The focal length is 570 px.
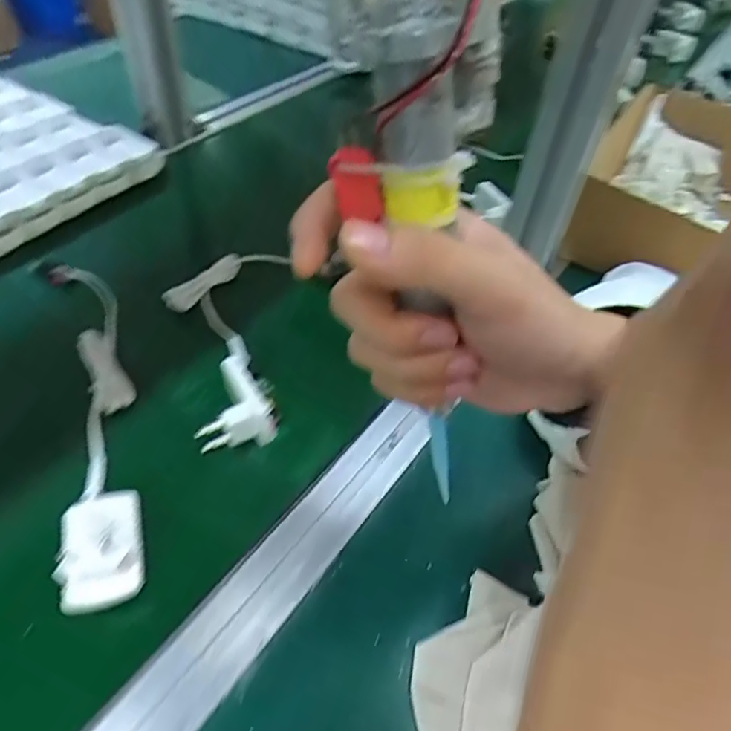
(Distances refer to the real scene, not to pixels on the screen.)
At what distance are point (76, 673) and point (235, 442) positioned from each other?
0.774ft

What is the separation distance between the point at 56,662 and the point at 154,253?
41.7 cm

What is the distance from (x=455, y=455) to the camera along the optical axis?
425mm

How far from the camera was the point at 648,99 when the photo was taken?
2.003ft

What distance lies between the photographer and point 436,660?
0.993 ft

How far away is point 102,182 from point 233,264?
0.598 feet

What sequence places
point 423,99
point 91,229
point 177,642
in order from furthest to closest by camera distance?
point 91,229, point 177,642, point 423,99

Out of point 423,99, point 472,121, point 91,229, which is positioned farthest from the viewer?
point 91,229

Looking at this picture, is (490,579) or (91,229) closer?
(490,579)

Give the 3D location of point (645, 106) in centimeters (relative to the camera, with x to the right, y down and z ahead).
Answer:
(30.6, -28.2, 61.8)

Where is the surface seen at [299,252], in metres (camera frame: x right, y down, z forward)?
(-0.025, -0.042, 0.212)

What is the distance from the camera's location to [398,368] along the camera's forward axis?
22.5 cm

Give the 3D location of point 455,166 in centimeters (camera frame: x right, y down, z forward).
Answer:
(2.9, -6.5, 18.5)

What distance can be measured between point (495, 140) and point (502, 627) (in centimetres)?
56.5

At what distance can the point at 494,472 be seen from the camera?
1.394 feet

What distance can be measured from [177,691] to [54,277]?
37.0 centimetres

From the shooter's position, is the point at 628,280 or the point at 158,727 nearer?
the point at 158,727

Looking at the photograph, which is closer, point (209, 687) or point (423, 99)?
point (423, 99)

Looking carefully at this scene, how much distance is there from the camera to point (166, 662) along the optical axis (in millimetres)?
314

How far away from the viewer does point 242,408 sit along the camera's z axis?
37.8 centimetres

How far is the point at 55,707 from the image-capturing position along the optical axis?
425 mm

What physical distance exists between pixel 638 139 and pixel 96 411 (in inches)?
24.25

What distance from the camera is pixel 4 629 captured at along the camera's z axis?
0.438 meters
